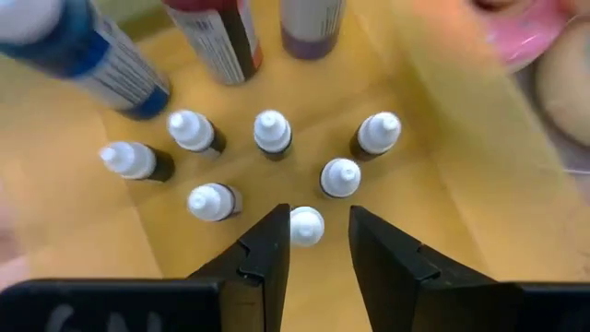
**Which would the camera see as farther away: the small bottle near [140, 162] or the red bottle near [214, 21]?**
small bottle

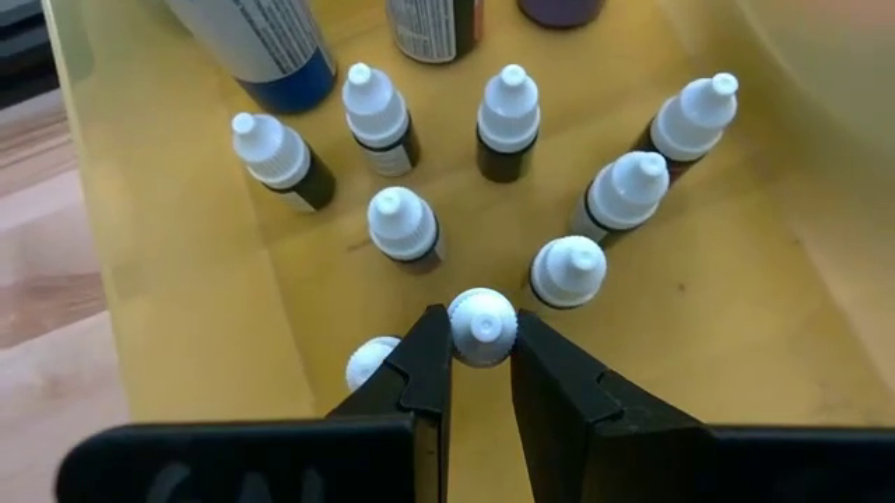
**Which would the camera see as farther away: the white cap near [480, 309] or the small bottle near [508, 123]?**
small bottle

